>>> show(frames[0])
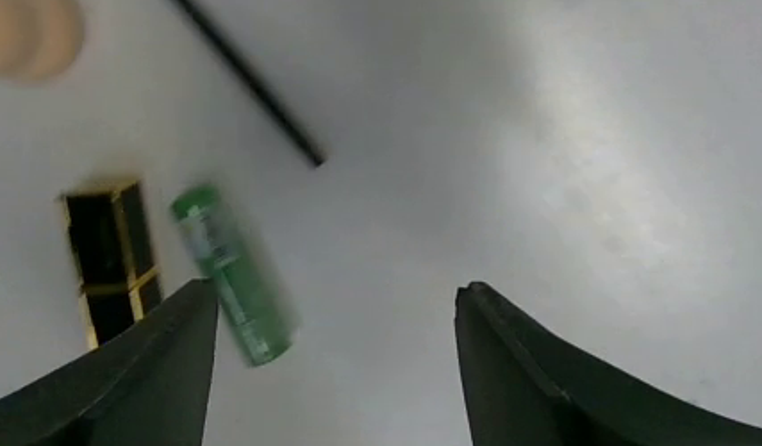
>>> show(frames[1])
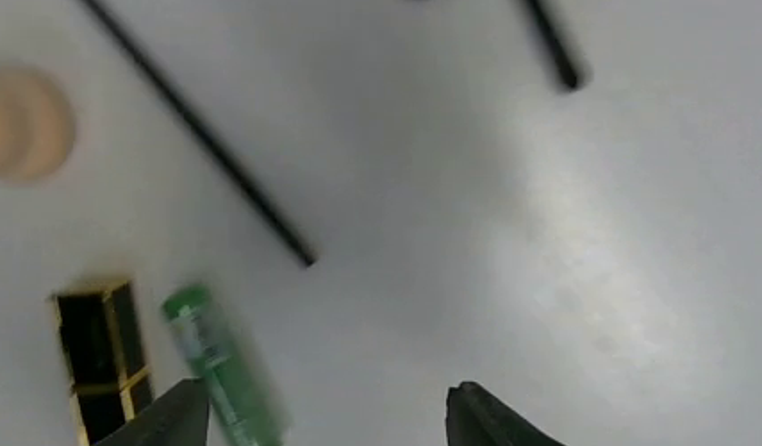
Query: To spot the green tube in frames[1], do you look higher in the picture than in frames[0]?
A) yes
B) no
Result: B
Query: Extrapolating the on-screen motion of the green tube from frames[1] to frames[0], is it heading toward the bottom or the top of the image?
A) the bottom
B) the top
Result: B
